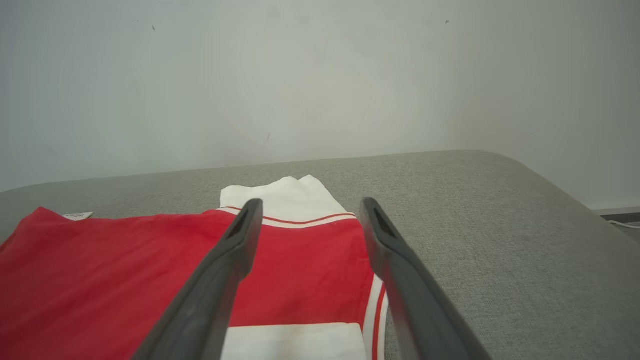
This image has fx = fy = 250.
Range to the spot at (552, 65)? No need to be exact. Use a full sentence.
Looking through the camera, the spot at (552, 65) is about 416 millimetres away.
Can you see a red cloth? Return a boolean.
true
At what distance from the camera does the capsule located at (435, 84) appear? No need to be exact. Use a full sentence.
This image doesn't seem to have a capsule in it.
